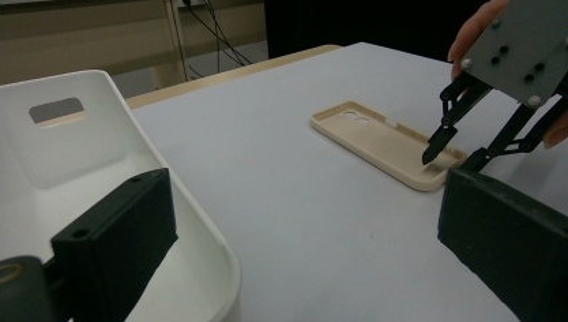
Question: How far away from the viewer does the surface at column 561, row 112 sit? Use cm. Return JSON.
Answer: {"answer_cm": 21.7}

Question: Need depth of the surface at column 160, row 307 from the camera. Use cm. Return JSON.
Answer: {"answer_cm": 19.0}

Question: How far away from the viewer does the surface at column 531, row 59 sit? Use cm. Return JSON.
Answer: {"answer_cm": 18.5}

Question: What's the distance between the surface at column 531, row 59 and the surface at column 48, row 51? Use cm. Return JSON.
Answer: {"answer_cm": 171.0}

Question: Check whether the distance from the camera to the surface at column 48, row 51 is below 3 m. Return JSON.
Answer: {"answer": true}

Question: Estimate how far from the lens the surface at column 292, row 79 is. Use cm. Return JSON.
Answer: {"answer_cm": 50.8}

